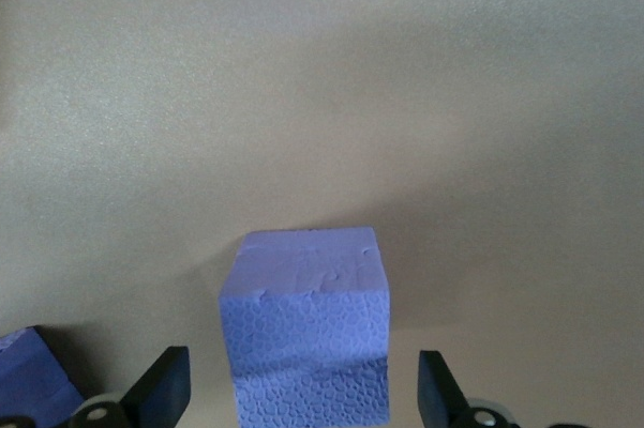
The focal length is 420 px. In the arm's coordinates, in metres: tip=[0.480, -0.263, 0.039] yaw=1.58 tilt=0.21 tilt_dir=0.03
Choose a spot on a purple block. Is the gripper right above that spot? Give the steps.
Purple block: at (304, 329)
Spot straight below the gripper: (304, 373)
Gap right in the image ≈ 0.001 m
Gap up in the image ≈ 0.029 m
Image right, in the arm's axes = (cos(yaw), sin(yaw)) = (cos(1.58), sin(1.58)) = (-0.009, 1.000)
Image up, in the arm's axes = (-sin(yaw), cos(yaw)) = (-1.000, -0.009)
Move = gap right × image right + gap up × image up = 0.001 × (-0.009, 1.000) + 0.029 × (-1.000, -0.009) = (-0.029, 0.001) m
New position = tip + move = (0.480, -0.263) + (-0.029, 0.001) = (0.451, -0.262) m
Distance to move = √((-0.029)² + 0.001²) = 0.029 m
Lined up (within 0.02 m)? 0.029 ≥ 0.02, so no
